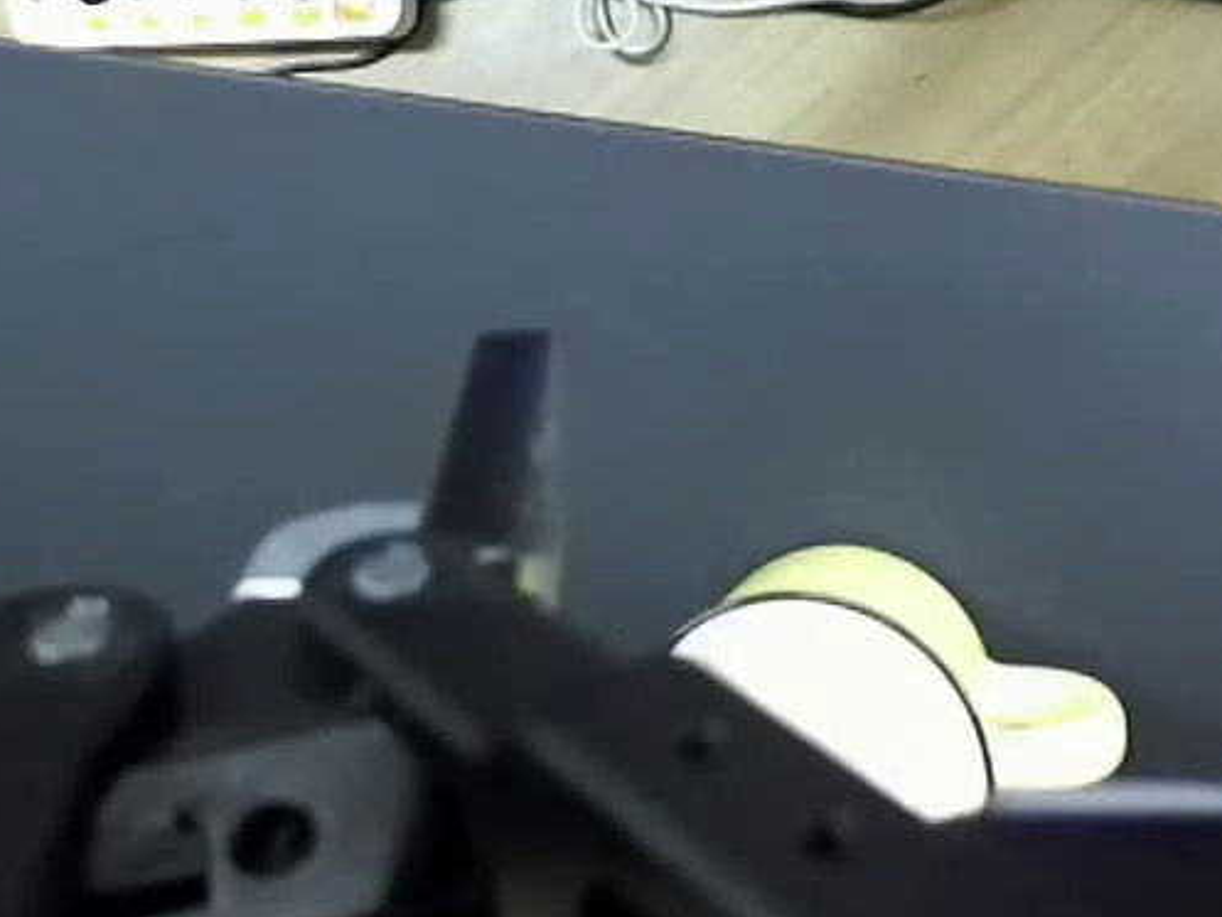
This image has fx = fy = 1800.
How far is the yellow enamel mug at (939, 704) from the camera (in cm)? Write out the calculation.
True span ≈ 9.6 cm
Opposite edges: (743, 580), (1071, 788)
Span in pixels = √((1071 − 743)² + (788 − 580)²) = 388 px
Distance = focal length × true span ÷ span in pixels = 1800 × 9.6 ÷ 388 = 44.5 cm
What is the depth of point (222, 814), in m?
0.111
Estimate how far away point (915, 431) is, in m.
0.532
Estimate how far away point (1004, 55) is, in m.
1.276
